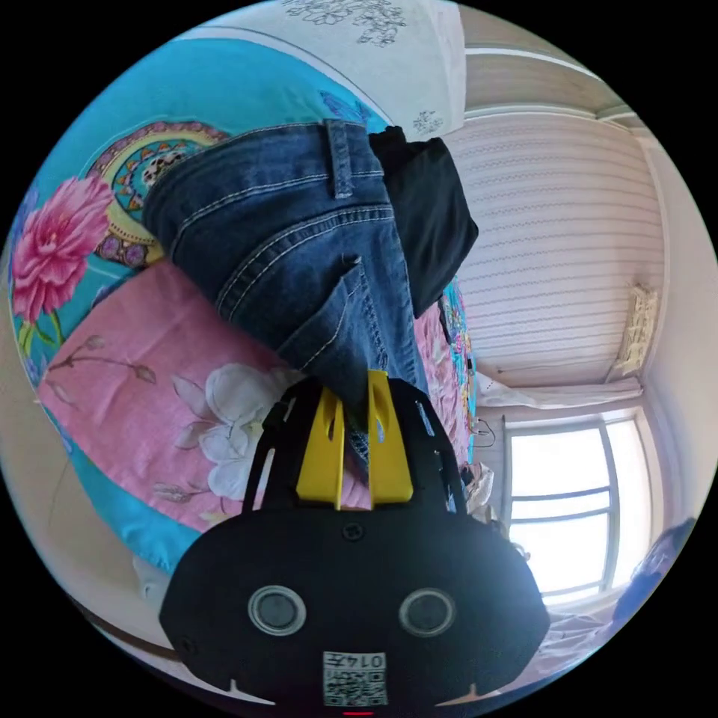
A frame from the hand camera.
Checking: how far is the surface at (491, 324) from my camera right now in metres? 2.32
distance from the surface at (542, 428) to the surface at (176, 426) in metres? 3.62
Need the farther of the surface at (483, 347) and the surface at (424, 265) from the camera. surface at (483, 347)
